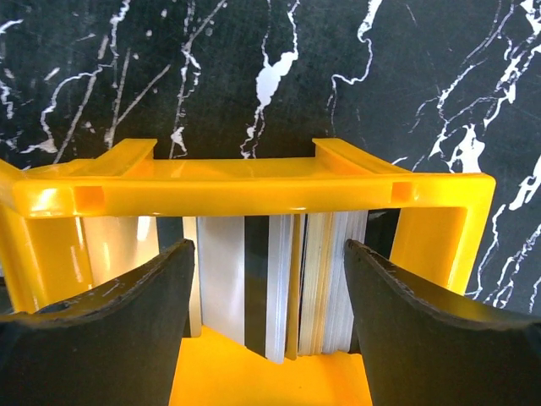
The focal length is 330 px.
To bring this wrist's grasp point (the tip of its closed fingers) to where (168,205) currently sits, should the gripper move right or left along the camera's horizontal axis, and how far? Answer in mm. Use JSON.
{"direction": "left", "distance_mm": 27}

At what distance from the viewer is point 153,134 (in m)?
0.16

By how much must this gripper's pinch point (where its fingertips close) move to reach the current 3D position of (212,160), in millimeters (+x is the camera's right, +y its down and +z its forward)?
(-28, -42, 14)

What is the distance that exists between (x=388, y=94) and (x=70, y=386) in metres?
0.17

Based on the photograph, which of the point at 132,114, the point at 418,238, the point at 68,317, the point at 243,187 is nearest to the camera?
the point at 68,317

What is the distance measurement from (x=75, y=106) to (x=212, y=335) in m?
0.13

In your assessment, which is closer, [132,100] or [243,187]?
[243,187]

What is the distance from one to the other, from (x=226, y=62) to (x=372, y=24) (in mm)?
72

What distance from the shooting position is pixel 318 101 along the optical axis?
165mm

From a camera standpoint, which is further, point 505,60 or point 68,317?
point 505,60

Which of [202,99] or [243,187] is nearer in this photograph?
[243,187]

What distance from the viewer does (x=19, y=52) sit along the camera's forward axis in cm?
13.5

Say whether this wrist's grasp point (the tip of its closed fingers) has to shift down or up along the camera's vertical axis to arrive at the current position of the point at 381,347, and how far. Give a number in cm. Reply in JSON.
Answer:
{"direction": "down", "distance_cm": 2.4}

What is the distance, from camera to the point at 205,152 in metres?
0.16

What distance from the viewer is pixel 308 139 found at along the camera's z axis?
0.561ft

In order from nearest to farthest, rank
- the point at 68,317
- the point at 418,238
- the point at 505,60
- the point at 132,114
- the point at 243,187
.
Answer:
the point at 68,317 < the point at 243,187 < the point at 418,238 < the point at 132,114 < the point at 505,60

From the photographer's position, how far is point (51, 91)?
14.2 centimetres

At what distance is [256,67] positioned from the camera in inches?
6.06

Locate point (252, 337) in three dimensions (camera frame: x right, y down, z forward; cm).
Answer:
(-1.1, 6.9, 17.2)

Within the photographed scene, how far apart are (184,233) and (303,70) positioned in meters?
0.10

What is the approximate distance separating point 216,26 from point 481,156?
0.536 feet

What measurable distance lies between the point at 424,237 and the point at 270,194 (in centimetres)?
7.0

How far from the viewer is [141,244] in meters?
0.16

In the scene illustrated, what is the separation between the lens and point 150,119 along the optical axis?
15.3 cm

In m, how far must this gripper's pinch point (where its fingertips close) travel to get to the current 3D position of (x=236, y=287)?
0.03

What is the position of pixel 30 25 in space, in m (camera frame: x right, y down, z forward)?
(-0.098, -0.073, 0.133)

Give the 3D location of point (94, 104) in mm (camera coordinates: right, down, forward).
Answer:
(-80, -46, 147)
